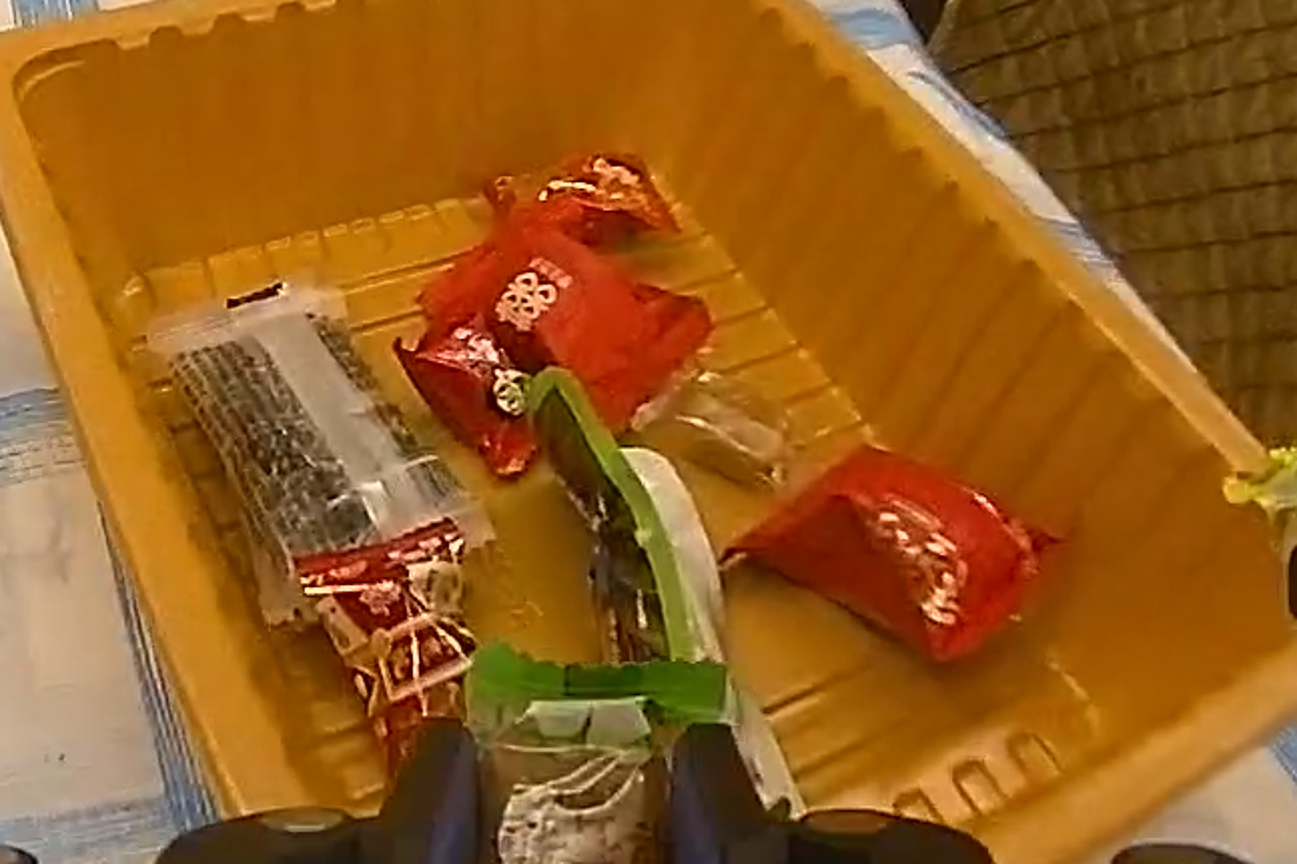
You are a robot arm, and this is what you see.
Prompt: If you were moving the small red candy located at (893, 538) instead, would you move it left or right, as the camera sees it, to put it dead centre?
Response: Left.

Prompt: To push the small red candy located at (893, 538) off the nearer of the photo's left and right edges, which side of it do I poke, right or left?
Response: Left.

